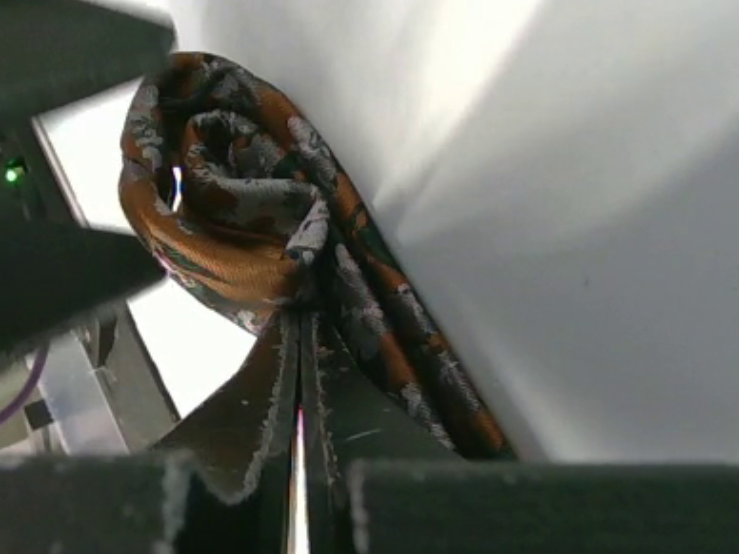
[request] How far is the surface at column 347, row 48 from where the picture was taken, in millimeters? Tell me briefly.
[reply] It's roughly 131 mm from the lens.
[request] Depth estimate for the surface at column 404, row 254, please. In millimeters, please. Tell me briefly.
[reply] Estimated at 137 mm.
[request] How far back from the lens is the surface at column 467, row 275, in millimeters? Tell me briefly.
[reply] That's 125 mm.
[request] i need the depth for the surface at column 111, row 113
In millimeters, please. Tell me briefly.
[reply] I'd estimate 263 mm.
